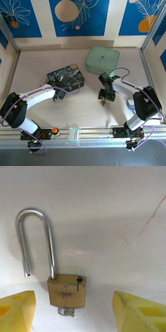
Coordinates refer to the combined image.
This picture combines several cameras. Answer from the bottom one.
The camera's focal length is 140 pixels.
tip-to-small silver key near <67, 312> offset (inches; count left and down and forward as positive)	[+0.2, +1.3, +0.5]
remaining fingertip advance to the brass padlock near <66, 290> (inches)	0.4
